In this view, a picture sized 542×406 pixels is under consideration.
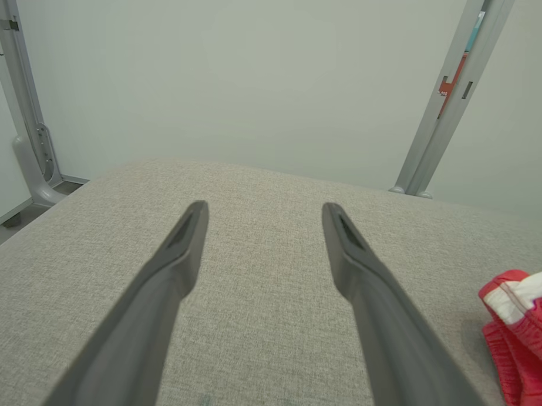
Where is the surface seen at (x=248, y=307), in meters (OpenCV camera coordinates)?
(-0.017, 0.078, 0.216)

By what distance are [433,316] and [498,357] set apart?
4.6 cm

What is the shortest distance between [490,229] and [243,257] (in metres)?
0.313

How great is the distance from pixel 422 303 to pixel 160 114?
68.6cm

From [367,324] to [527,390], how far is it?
0.591 feet

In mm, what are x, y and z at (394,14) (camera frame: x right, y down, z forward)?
(235, -357, 537)

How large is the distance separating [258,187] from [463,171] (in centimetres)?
55.7

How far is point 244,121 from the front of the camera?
684 millimetres

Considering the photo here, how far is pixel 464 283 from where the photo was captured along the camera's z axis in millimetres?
265

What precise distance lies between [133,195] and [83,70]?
1.828 ft

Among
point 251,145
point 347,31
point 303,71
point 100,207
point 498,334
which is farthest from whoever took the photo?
point 251,145

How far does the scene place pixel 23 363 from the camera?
0.165 m

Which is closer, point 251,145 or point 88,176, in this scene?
point 251,145

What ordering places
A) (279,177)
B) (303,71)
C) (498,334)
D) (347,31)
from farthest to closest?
1. (303,71)
2. (347,31)
3. (279,177)
4. (498,334)

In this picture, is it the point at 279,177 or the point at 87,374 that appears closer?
the point at 87,374

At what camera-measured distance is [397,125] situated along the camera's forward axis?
64.3cm

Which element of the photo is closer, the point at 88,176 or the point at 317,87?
the point at 317,87

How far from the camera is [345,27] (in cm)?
55.9

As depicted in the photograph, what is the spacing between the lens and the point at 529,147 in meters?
0.627

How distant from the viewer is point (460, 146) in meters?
0.650

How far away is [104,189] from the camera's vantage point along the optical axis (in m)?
0.340

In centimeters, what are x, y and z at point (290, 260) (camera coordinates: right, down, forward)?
(1.7, 5.1, 26.1)

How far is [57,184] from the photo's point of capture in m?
0.848
